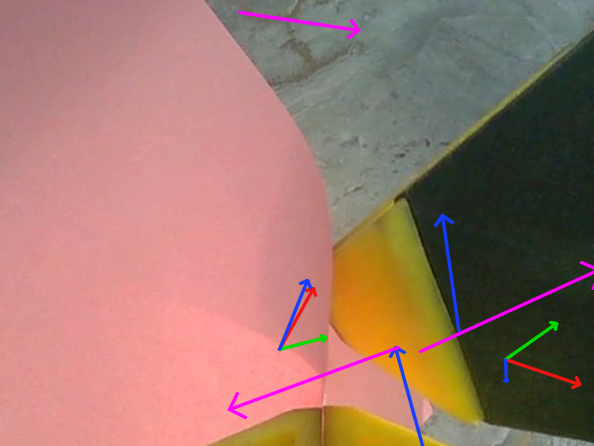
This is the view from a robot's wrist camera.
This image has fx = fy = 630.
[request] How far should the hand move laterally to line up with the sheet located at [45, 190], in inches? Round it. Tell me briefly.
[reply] Close to 2 in to the left.
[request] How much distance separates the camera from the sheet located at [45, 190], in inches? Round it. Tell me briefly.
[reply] Somewhere near 5 in.
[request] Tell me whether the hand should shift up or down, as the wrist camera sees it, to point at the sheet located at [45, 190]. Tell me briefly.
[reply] The answer is up.
